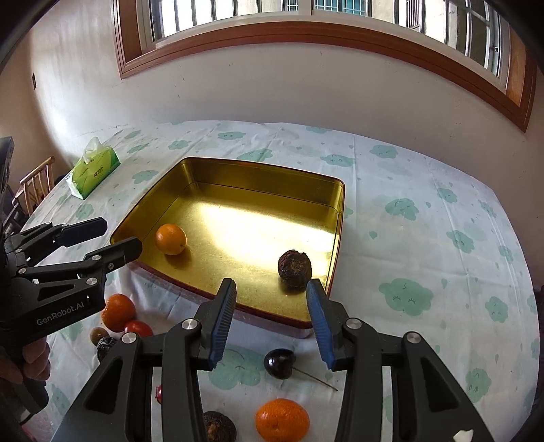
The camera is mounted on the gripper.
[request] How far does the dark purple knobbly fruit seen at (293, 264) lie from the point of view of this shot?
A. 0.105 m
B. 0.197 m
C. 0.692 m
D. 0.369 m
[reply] B
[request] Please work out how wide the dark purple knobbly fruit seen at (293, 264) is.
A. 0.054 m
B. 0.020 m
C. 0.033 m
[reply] C
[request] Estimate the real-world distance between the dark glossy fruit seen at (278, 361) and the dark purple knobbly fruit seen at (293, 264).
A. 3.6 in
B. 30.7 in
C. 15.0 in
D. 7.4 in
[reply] A
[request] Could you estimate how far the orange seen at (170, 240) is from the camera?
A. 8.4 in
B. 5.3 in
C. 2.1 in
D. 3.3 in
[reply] A
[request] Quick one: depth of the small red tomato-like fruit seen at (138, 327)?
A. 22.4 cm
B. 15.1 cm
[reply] B
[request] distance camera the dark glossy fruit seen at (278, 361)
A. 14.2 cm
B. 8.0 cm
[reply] A
